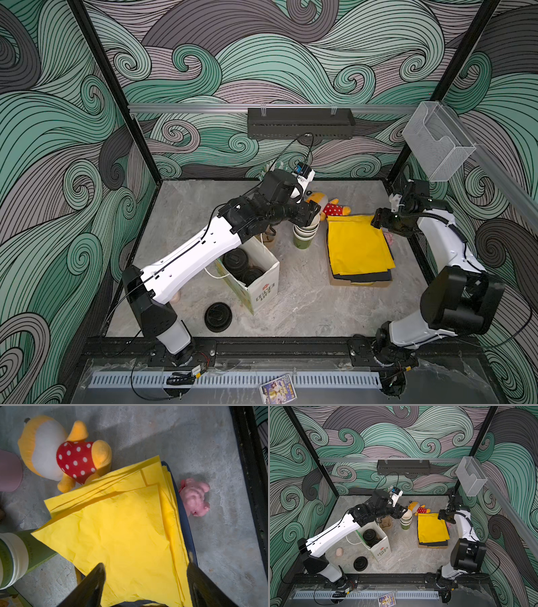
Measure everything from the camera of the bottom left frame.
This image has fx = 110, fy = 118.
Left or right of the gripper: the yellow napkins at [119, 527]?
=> left
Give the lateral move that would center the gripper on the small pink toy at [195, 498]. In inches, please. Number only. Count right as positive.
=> +3.4
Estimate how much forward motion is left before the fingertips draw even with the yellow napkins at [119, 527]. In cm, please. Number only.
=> 9.3
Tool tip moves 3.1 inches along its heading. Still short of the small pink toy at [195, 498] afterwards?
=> Yep
